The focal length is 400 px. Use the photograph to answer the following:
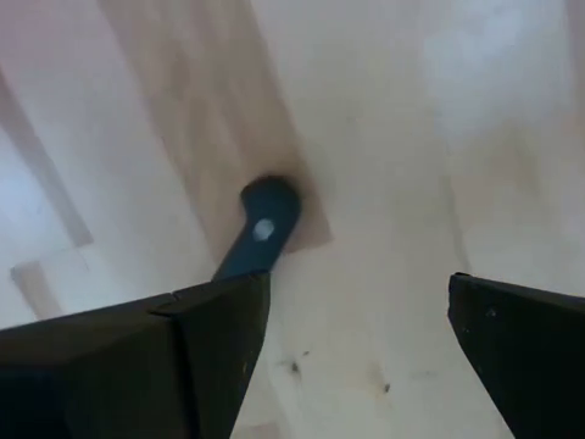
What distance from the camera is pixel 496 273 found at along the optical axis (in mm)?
131

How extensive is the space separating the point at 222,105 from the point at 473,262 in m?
0.100

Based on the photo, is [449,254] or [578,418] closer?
[578,418]

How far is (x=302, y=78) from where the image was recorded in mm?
123

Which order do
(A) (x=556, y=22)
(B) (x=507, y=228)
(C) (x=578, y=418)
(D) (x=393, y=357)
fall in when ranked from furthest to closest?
1. (D) (x=393, y=357)
2. (B) (x=507, y=228)
3. (A) (x=556, y=22)
4. (C) (x=578, y=418)

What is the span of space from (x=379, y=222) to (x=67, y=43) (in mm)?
117

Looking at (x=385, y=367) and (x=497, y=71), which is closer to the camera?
(x=497, y=71)

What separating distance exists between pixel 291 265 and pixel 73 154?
8.6 centimetres

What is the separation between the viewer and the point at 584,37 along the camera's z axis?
104 millimetres

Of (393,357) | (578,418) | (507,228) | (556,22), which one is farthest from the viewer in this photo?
(393,357)

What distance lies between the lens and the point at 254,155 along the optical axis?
133 mm

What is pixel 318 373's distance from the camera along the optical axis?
0.518 ft

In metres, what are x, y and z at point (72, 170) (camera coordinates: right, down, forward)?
(-0.078, -0.018, 0.148)

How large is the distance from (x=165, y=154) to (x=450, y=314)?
104 millimetres

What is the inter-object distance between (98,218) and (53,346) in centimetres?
11.9

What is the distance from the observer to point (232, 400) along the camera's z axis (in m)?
0.080

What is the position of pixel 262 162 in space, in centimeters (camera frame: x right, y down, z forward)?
(-1.0, -1.9, 13.4)

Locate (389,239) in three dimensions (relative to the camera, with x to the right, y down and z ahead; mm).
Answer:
(34, 7, 134)

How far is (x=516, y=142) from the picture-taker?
116 mm

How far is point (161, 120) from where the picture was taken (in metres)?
0.136

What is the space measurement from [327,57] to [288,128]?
0.025m

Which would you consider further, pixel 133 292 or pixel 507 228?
pixel 133 292

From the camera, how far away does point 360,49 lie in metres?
0.117
